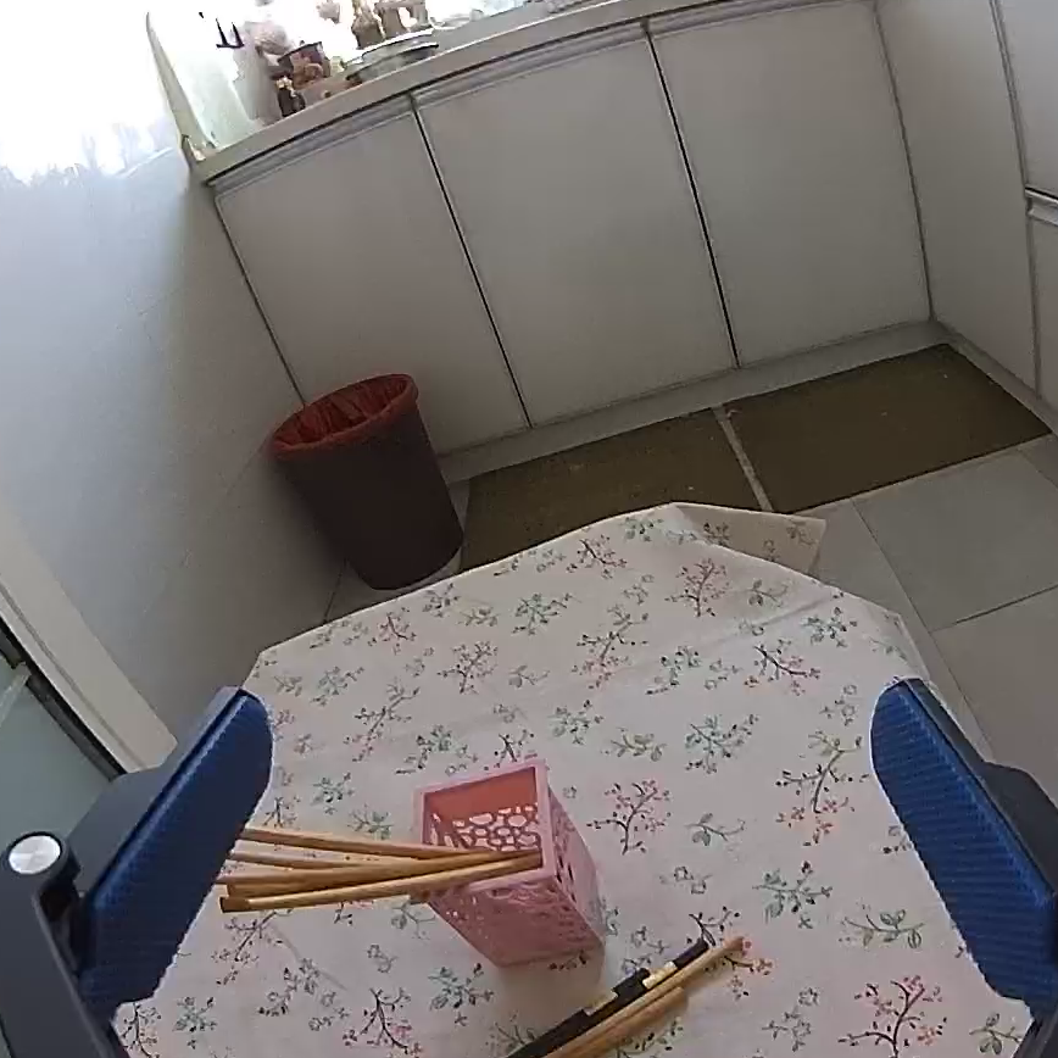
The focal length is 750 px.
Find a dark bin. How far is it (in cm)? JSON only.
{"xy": [358, 458], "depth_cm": 112.6}
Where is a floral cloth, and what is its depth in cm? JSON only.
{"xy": [691, 690], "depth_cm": 53.1}
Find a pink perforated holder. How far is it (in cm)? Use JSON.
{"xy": [528, 915], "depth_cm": 34.9}
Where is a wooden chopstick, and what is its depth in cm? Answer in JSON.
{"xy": [671, 992], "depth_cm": 33.3}
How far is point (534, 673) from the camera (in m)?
0.59
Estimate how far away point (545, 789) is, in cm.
37.1
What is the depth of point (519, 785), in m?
0.39
